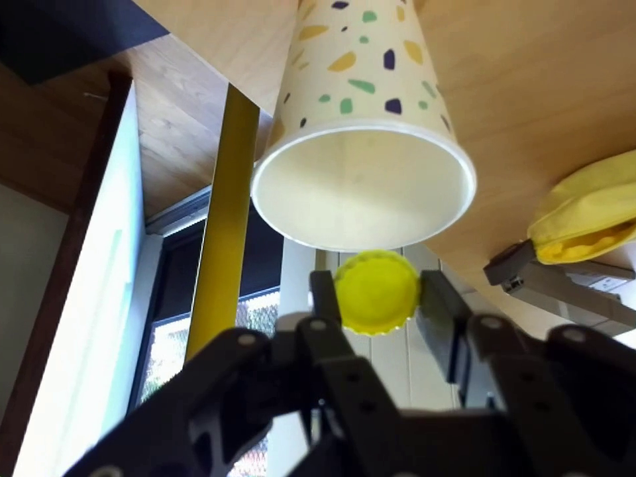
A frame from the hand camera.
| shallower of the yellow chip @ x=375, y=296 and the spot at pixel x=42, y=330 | The yellow chip @ x=375, y=296 |
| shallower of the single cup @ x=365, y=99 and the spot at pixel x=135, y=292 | The single cup @ x=365, y=99 |
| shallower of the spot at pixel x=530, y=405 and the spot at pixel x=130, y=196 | The spot at pixel x=530, y=405 |
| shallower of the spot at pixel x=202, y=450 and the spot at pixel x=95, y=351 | The spot at pixel x=202, y=450 |
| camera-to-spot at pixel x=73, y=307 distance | 1020 millimetres |
